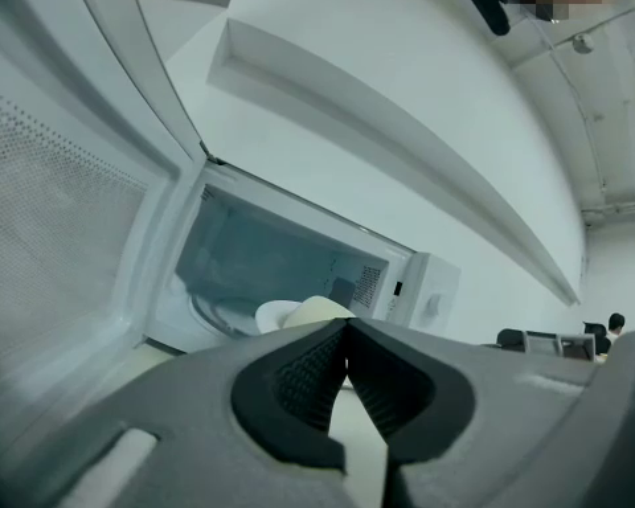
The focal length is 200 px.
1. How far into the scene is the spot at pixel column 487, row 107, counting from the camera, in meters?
About 0.63 m
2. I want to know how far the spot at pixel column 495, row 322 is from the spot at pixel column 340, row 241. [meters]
About 1.32 m
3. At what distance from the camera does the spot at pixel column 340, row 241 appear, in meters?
About 0.27 m
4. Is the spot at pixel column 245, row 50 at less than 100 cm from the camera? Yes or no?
Yes
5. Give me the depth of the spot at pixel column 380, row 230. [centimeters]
About 67 cm
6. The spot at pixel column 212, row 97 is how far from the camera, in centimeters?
About 49 cm
